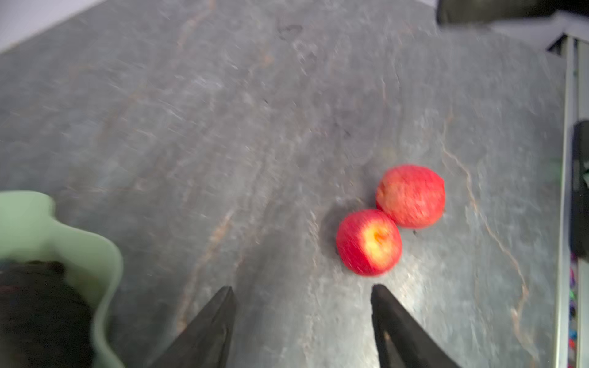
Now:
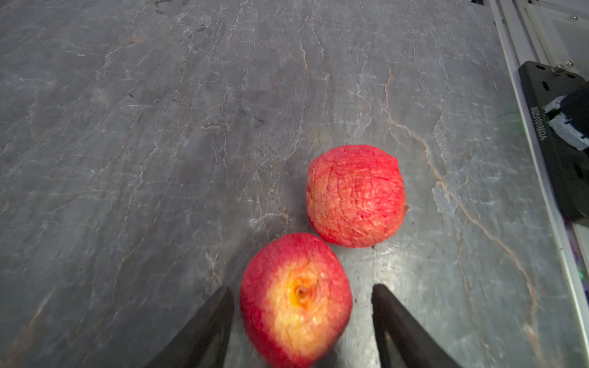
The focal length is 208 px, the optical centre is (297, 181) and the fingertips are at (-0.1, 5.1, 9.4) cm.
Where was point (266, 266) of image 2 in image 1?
[360, 220]
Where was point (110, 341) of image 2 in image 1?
[262, 242]
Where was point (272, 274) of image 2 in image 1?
[364, 223]
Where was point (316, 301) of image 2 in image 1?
[386, 242]
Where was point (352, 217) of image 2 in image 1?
[410, 207]
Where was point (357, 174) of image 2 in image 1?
[418, 183]
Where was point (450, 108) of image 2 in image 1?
[497, 148]
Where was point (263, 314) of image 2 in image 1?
[359, 241]
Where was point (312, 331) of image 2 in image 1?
[383, 254]
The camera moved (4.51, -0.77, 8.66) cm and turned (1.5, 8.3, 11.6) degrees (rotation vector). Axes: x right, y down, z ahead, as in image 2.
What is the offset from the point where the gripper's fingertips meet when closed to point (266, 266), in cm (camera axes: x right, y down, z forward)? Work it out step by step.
Same point in image 1: (360, 220)
Lens distortion: small
Corrected for the turn = (360, 220) rotated by (-1.5, -8.3, -11.6) degrees = (335, 214)
Parallax in x = 335 - 266 = 69 px
Pixels from centre = 335 - 297 = 38 px
Depth = (focal length * move right - pixels from centre * move ahead) / parallax = (208 * 4.51 - 38 * 8.66) / 69 = (938.08 - 329.08) / 69 = 609 / 69 = 8.8 cm
Right of the camera ~ -1.3 cm
Down from the camera ~ 3.4 cm
Offset = (right, down, depth) - fingertips = (-1.3, 3.4, 8.8) - (-0.1, 5.1, 9.4) = (-1.2, -1.7, -0.6) cm
Is that point where the fingertips would close? maybe
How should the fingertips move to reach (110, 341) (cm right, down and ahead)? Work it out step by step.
Same point in image 1: (262, 242)
Lens distortion: small
Corrected for the turn = (262, 242) rotated by (-1.5, -8.3, -11.6) degrees = (244, 259)
Parallax in x = 244 - 110 = 134 px
Pixels from centre = 244 - 297 = -53 px
Depth = (focal length * move right - pixels from centre * move ahead) / parallax = (208 * 4.51 - (-53) * 8.66) / 134 = (938.08 - (-458.98)) / 134 = 1397.06 / 134 = 10.4 cm
Right of the camera ~ -9.4 cm
Down from the camera ~ 7.5 cm
Offset = (right, down, depth) - fingertips = (-9.4, 7.5, 10.4) - (-0.1, 5.1, 9.4) = (-9.3, 2.4, 1.0) cm
Is that point where the fingertips would close? no
